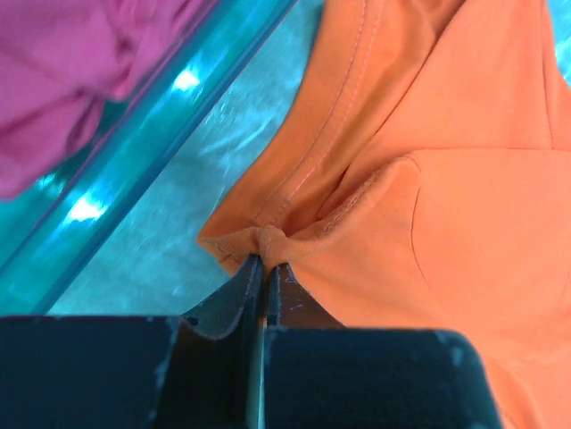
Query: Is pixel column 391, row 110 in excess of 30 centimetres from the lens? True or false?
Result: False.
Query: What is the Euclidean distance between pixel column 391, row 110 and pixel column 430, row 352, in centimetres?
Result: Roughly 17.3 centimetres.
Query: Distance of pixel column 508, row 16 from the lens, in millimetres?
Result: Roughly 190 millimetres.
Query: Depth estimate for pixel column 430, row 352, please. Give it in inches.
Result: Roughly 1.3 inches.
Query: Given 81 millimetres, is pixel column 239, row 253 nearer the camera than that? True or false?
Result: False.
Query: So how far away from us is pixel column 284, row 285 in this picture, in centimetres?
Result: Roughly 10.2 centimetres.
